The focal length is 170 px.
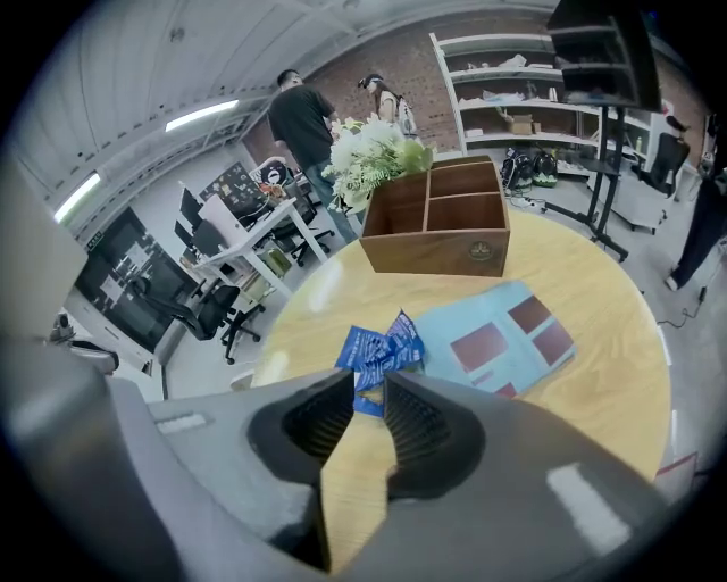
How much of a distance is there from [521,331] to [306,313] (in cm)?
30.9

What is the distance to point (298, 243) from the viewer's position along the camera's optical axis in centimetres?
255.2

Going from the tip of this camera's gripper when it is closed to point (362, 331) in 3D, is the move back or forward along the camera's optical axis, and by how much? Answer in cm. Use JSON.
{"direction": "forward", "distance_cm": 9.9}

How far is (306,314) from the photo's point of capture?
296 mm

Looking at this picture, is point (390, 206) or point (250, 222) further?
point (250, 222)

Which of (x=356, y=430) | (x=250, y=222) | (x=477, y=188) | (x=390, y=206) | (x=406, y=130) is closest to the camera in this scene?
(x=356, y=430)

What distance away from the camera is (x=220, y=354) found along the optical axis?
4.911ft

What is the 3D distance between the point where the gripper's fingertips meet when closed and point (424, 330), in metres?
0.091

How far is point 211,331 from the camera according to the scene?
112.8cm

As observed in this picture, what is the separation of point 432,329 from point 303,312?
22.9 cm

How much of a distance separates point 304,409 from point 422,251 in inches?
8.29

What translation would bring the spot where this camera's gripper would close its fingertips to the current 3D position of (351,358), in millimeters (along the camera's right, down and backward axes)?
(-12, 30, -81)

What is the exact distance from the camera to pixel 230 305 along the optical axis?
128.3cm

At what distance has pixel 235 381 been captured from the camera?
361 millimetres

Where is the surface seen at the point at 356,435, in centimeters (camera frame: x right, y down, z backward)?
(-1.2, 15.2, -14.1)

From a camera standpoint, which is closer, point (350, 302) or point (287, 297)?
point (350, 302)

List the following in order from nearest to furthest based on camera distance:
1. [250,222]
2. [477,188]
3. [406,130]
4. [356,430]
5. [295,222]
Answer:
[356,430], [477,188], [250,222], [295,222], [406,130]

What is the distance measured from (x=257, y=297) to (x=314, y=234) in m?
1.167

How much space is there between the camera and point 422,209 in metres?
0.276

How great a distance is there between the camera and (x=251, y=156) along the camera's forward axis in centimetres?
340.5

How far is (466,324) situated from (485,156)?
0.818 ft

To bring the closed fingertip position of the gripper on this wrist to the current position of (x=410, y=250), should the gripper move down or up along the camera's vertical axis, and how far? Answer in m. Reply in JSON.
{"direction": "up", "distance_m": 0.101}

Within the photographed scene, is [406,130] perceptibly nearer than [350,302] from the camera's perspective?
No

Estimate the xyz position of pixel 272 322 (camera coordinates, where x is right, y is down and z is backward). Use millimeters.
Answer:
(-920, 347, -1505)

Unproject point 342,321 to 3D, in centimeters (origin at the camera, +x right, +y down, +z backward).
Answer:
(-3.8, 5.2, -25.3)

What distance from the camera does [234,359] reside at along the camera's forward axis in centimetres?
135.8
